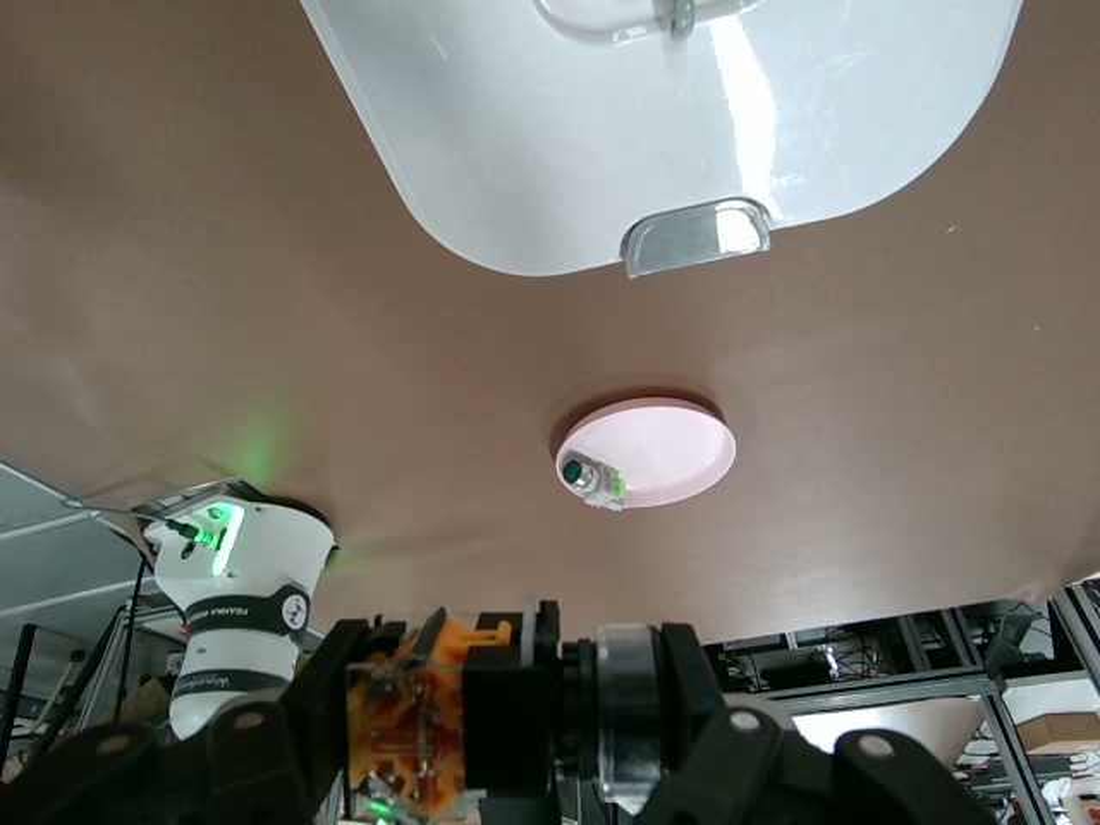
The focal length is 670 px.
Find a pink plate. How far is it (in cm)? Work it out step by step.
Pixel: (671, 447)
Edges: (555, 460), (735, 444)
Apparent span = √((735 − 555)² + (460 − 444)²) = 181 px
Actual span ≈ 17.9 cm
Depth = focal length × actual span / apparent span = 670 × 17.9 / 181 = 66.3 cm
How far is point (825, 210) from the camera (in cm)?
28.4
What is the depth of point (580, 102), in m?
0.243
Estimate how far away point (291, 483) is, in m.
0.720
